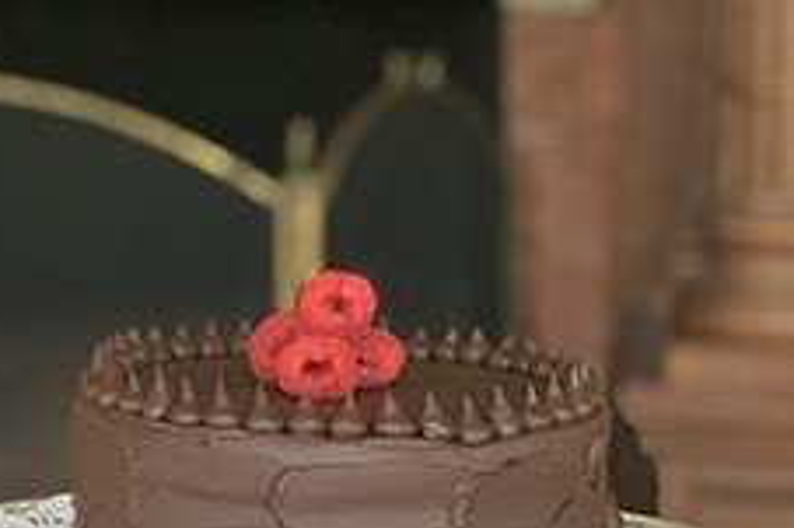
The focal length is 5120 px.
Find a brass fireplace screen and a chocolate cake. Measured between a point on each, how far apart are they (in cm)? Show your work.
Brass fireplace screen: pixel (152, 131), depth ≈ 425.4 cm
Chocolate cake: pixel (341, 491), depth ≈ 161.9 cm
Difference in the image plane ≈ 33.8 cm
Depth difference = 425.4 − 161.9 = 263.5 cm
Total distance = √(difference in the image plane² + depth difference²) = √(33.8² + 263.5²) = 265.7 cm
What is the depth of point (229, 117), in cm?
424.1
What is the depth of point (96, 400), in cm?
170.1
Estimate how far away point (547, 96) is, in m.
4.228
